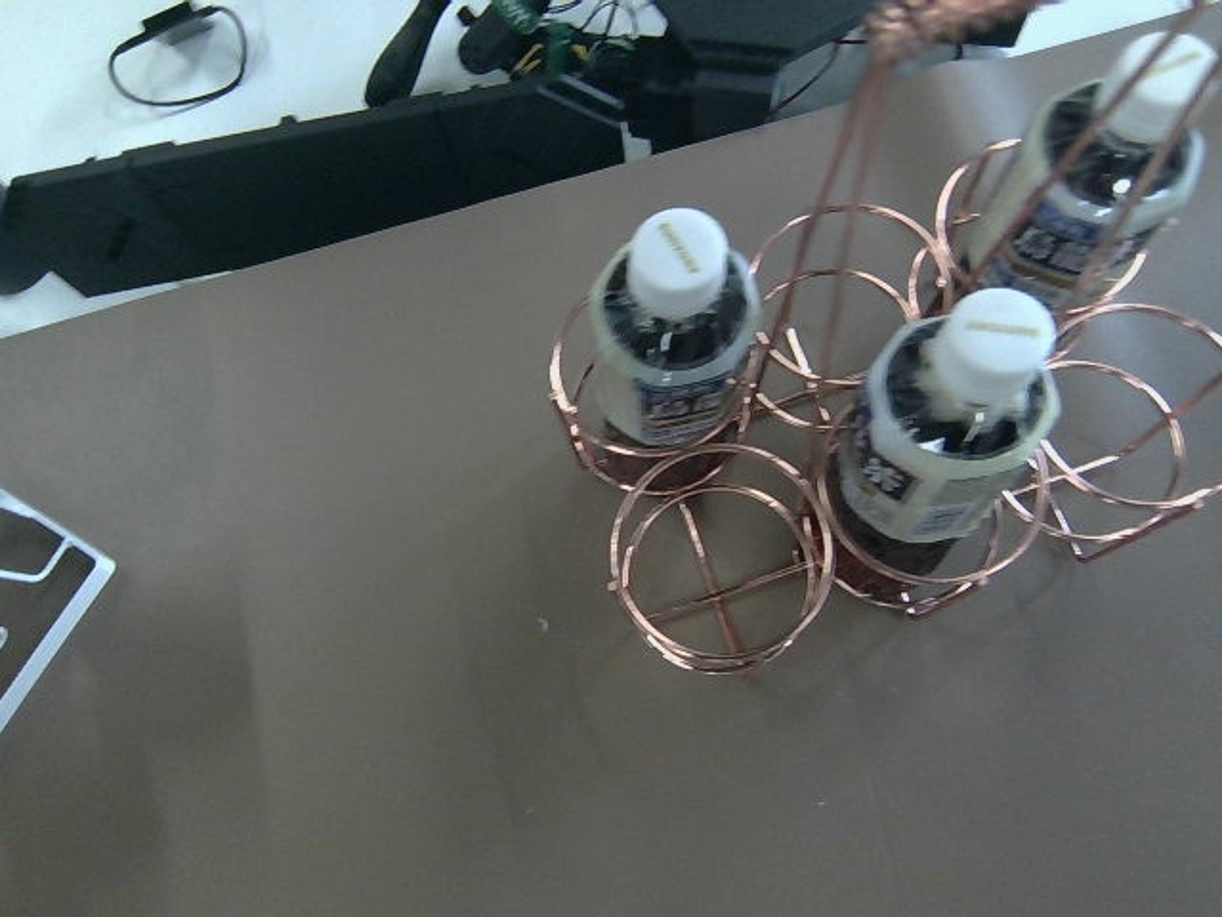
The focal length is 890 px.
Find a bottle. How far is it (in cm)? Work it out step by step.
Pixel: (957, 402)
Edges: (867, 380), (1026, 468)
Size in pixels = sqrt((1026 - 867)**2 + (468 - 380)**2) = 182 px
Physical size ~ 5.8 cm
Distance from the camera = focal length * physical size / size in pixels = 890 * 5.8 / 182 = 28.4 cm
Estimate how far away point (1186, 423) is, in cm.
44.8
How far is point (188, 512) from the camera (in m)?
0.486
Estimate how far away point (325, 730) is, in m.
0.445
